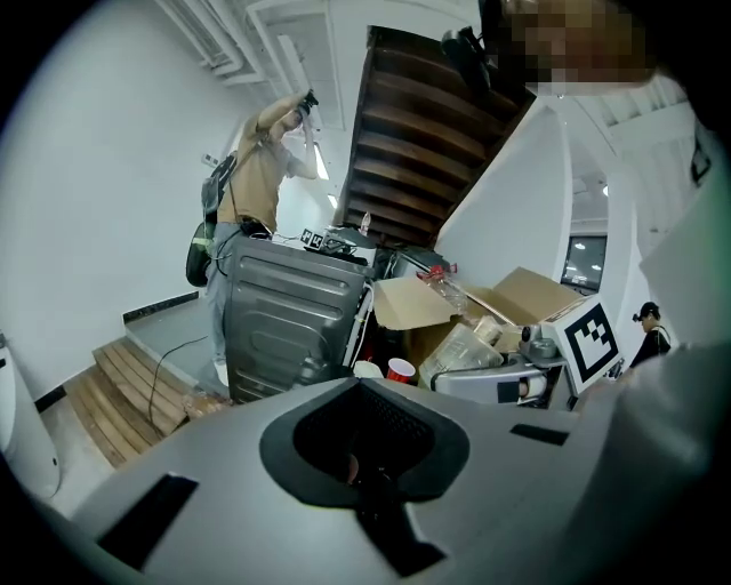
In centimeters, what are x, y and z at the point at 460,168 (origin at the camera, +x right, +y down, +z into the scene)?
(99.2, -125.7, 139.2)

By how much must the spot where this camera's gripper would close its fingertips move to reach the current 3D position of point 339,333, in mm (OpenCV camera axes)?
(-92, 95, 497)

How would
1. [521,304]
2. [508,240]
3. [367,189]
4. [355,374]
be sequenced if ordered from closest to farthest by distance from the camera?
[355,374]
[521,304]
[508,240]
[367,189]

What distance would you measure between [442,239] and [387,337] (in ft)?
5.505

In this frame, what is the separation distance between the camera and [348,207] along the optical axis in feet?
6.991

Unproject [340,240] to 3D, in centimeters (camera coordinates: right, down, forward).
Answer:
(-9.9, -22.8, 74.1)

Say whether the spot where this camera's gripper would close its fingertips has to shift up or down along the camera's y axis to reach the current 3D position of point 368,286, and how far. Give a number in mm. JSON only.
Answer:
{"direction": "up", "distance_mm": 74}

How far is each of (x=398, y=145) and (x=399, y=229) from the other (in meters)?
1.171

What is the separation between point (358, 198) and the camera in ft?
6.820

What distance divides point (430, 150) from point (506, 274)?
1.363 m

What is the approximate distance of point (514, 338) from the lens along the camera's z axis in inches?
17.97

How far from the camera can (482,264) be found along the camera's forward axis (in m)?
1.335

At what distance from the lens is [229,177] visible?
2.058ft

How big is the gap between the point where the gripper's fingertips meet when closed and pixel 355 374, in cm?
38.4

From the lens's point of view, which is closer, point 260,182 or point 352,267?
point 352,267

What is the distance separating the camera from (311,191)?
3.994 metres

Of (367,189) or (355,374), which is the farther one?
(367,189)

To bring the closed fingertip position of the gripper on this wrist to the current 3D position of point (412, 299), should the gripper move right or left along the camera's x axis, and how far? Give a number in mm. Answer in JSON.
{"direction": "right", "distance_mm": 171}

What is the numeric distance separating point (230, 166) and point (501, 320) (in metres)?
1.571

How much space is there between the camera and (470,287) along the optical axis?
0.973 metres

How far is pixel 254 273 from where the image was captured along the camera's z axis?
1.845ft

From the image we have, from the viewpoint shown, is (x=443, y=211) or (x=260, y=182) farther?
(x=443, y=211)

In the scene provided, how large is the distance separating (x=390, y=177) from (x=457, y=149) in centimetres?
73.1

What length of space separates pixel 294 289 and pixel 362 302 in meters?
0.246

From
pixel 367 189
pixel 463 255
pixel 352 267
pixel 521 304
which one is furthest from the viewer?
pixel 367 189

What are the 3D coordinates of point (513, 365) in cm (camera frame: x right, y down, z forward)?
(14.4, 7.1, 12.7)

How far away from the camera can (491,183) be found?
1.321 m
